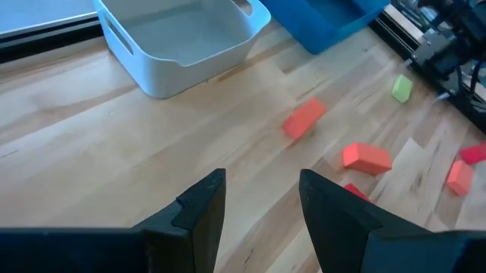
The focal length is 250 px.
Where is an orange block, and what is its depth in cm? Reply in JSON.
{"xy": [299, 122], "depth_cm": 33.6}
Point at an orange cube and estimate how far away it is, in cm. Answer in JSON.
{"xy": [459, 178], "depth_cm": 42.0}
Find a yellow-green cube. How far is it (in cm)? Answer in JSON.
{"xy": [404, 84], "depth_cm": 50.2}
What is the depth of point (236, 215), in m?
0.28
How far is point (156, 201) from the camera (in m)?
0.26
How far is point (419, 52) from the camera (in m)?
0.56
